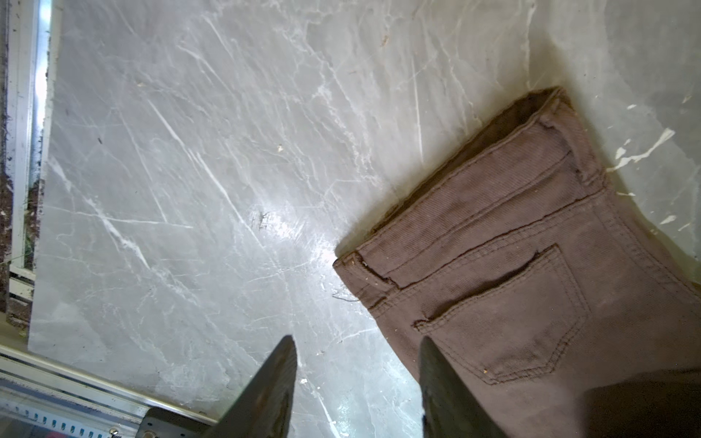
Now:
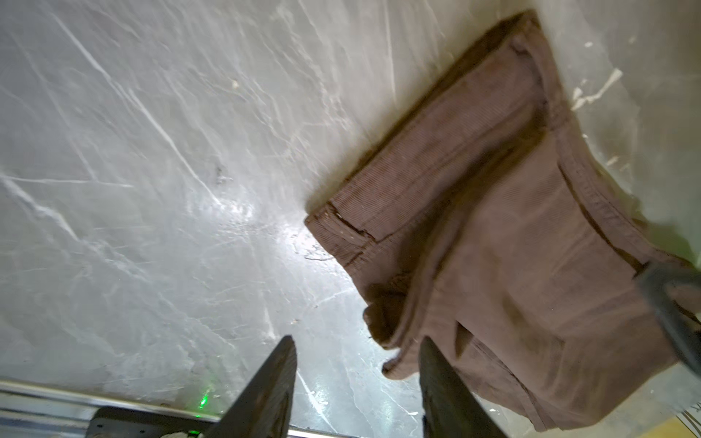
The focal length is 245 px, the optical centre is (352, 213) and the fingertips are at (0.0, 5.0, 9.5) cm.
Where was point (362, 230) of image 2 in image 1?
[386, 278]
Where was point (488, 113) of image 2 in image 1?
[515, 181]
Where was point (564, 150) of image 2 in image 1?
[604, 215]
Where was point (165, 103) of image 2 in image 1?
[224, 163]
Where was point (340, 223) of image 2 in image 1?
[365, 271]
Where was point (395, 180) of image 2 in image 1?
[419, 236]
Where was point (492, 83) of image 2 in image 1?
[519, 155]
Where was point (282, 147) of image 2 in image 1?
[317, 200]
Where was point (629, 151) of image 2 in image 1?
[688, 210]
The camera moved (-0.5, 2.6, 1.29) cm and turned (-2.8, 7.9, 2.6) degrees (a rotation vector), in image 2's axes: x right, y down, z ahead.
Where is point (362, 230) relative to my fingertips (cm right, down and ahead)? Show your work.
In image 1: (386, 278)
Lens distortion: small, but non-square pixels can throw off triangulation
Depth ≈ 19.3 cm
Right of the camera = (x - centre x) × depth / focal length = (362 - 352) × 19.3 / 245 = 0.8 cm
Down from the camera = (y - centre y) × depth / focal length = (230 - 213) × 19.3 / 245 = 1.3 cm
From the fingertips = (right, down, depth) - fingertips = (0.8, 1.3, 19.3) - (0.0, 5.0, 9.5) = (0.8, -3.7, 9.8) cm
Between the fingers? no
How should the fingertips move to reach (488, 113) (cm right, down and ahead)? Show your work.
In image 1: (515, 181)
Lens distortion: small, but non-square pixels can throw off triangulation
Depth ≈ 16.3 cm
Right of the camera ≈ 9.0 cm
Down from the camera ≈ -6.2 cm
From the fingertips = (right, down, depth) - fingertips = (9.0, -6.2, 16.3) - (0.0, 5.0, 9.5) = (9.0, -11.2, 6.8) cm
Between the fingers? no
